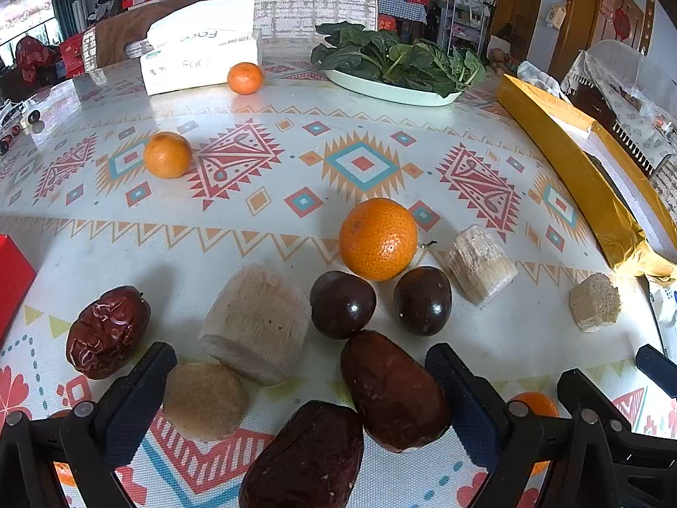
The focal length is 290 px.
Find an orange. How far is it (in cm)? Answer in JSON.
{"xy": [378, 233], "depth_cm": 11.3}
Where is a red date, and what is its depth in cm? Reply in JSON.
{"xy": [107, 330], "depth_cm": 9.5}
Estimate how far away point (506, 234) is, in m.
0.156
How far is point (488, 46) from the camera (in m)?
2.225
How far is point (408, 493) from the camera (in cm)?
8.0
